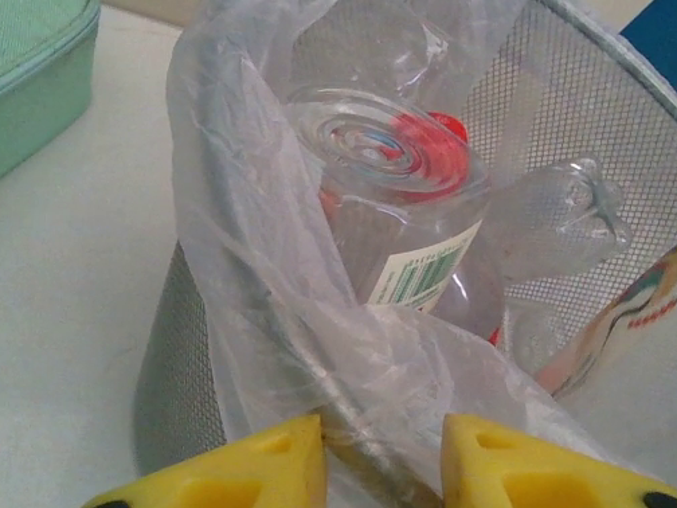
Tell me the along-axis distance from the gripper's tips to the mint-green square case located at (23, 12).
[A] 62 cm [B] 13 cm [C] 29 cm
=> C
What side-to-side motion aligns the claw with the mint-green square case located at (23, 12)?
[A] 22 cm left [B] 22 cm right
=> A
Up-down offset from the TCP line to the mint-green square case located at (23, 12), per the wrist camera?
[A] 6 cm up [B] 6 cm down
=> A
